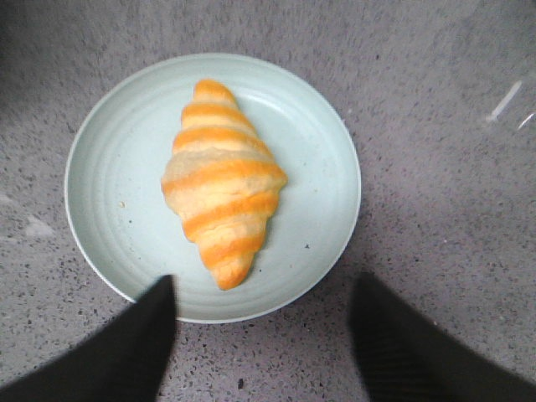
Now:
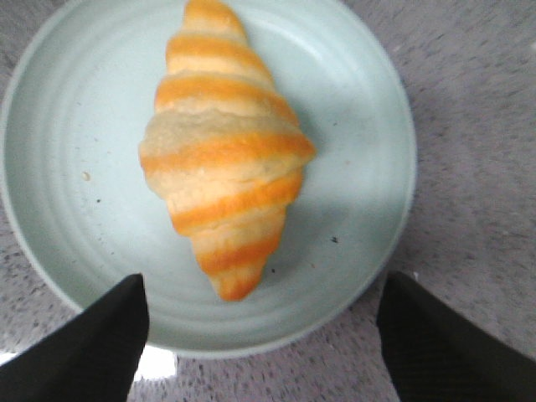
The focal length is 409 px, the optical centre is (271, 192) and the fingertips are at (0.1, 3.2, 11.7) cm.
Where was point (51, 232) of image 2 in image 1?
[96, 242]
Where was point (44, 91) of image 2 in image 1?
[96, 146]
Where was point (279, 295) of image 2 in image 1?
[264, 287]
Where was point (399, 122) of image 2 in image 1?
[350, 159]
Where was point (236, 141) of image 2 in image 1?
[227, 165]
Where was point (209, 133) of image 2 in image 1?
[209, 161]
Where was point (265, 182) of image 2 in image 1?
[249, 195]
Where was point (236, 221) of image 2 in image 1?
[228, 222]
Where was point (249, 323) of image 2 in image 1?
[241, 306]
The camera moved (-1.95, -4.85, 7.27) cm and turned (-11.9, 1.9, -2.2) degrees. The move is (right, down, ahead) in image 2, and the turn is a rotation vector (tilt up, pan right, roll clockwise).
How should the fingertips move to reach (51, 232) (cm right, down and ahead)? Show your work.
In image 1: (96, 242)
Lens distortion: small
With the camera's turn undone = (96, 242) rotated by (11.9, -1.9, 2.2) degrees = (80, 150)
Disparity in y = 150 - 232 = -82 px
Pixels from centre = 150 - 192 = -42 px
Depth = (focal length * move down - pixels from centre * move ahead) / disparity = (409 * (-4.85) - (-42) * 7.27) / (-82) = (-1983.65 - (-305.34)) / (-82) = -1678.31 / (-82) = 20.5 cm
Right of the camera = (x - centre x) * depth / focal length = (51 - 271) * 20.5 / 409 = -11.0 cm
Down from the camera = (y - centre y) * depth / focal length = (232 - 192) * 20.5 / 409 = 2.0 cm
Offset = (right, down, depth) - fingertips = (-11.0, 2.0, 20.5) - (0.1, 3.2, 11.7) = (-11.1, -1.2, 8.8) cm
Between the fingers? no
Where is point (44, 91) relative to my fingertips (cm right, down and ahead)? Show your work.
In image 1: (96, 146)
Lens distortion: small
With the camera's turn undone = (96, 146) rotated by (11.9, -1.9, 2.2) degrees = (74, 48)
Disparity in y = 48 - 91 = -43 px
Pixels from centre = 48 - 192 = -144 px
Depth = (focal length * move down - pixels from centre * move ahead) / disparity = (409 * (-4.85) - (-144) * 7.27) / (-43) = (-1983.65 - (-1046.88)) / (-43) = -936.77 / (-43) = 21.8 cm
Right of the camera ~ -11.9 cm
Down from the camera ~ -5.3 cm
Offset = (right, down, depth) - fingertips = (-11.9, -5.3, 21.8) - (0.1, 3.2, 11.7) = (-12.0, -8.5, 10.1) cm
Between the fingers? no
